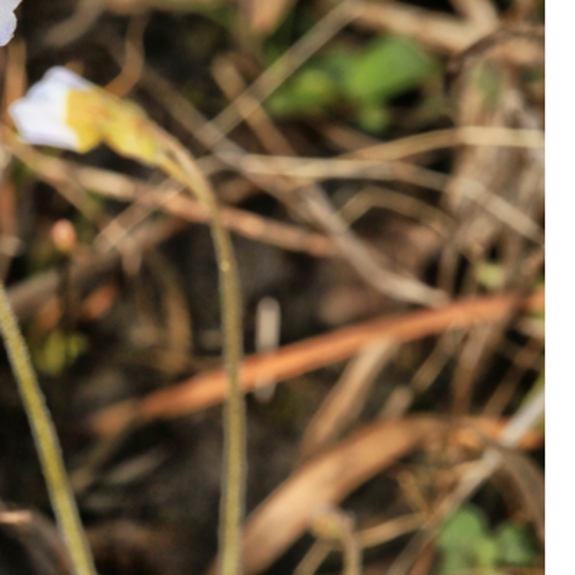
Checking the straw-colored stem located at (48, 448) against the brown stick located at (313, 357), the one with less depth is the straw-colored stem.
The z-distance from the camera to the point at (85, 346) is 5.5 inches.
Judging by eye, the small green plant located at (357, 82) is 6.0 inches from the camera.
The point at (487, 164) has a depth from the camera of 5.6 inches.
The distance separating the straw-colored stem located at (48, 448) and the brown stick located at (313, 357) is roughly 1.6 inches.
The estimated depth of the point at (431, 397) from the camera is 5.5 inches.
The distance from the small green plant located at (357, 82) to the point at (306, 313) is 1.0 inches.
The point at (306, 313) is at a depth of 5.7 inches.
